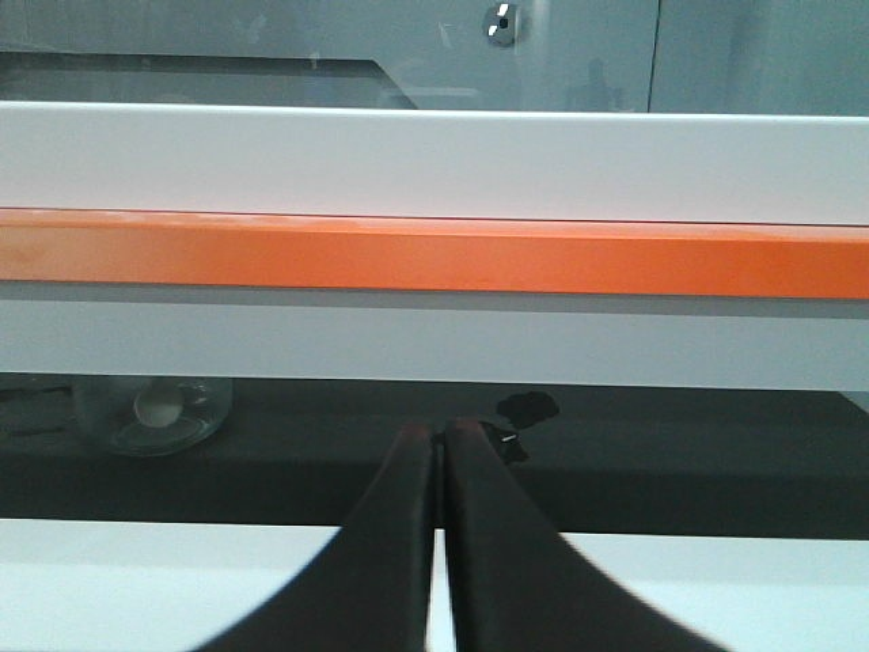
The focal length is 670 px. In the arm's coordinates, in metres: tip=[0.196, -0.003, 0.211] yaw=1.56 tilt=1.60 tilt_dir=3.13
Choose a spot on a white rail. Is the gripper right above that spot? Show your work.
White rail: at (435, 341)
Where the gripper would land: below the image
Offset right in the image ≈ 0.002 m
Offset up in the image ≈ 0.118 m
Image right, in the arm's axes = (cos(yaw), sin(yaw)) = (cos(1.56), sin(1.56)) = (0.011, 1.000)
Image up, in the arm's axes = (-sin(yaw), cos(yaw)) = (-1.000, 0.011)
Move = offset right * image right + offset up * image up = 0.002 * (0.011, 1.000) + 0.118 * (-1.000, 0.011) = (-0.118, 0.003) m
New position = tip + move = (0.196, -0.003) + (-0.118, 0.003) = (0.078, 0.000) m
Length of the move = sqrt((-0.118)^2 + 0.003^2) = 0.118 m
Lined up (within 0.02 m)? 0.118 >= 0.02, so no
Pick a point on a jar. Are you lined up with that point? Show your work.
Jar: at (151, 414)
Where the gripper would land: below the image
Offset right in the image ≈ -0.164 m
Offset up in the image ≈ 0.253 m
Image right, in the arm's axes = (cos(yaw), sin(yaw)) = (cos(1.56), sin(1.56)) = (0.011, 1.000)
Image up, in the arm's axes = (-sin(yaw), cos(yaw)) = (-1.000, 0.011)
Move = offset right * image right + offset up * image up = -0.164 * (0.011, 1.000) + 0.253 * (-1.000, 0.011) = (-0.255, -0.161) m
New position = tip + move = (0.196, -0.003) + (-0.255, -0.161) = (-0.059, -0.164) m
Length of the move = sqrt((-0.255)^2 + (-0.161)^2) = 0.302 m
Lined up (within 0.02 m)? 0.302 >= 0.02, so no
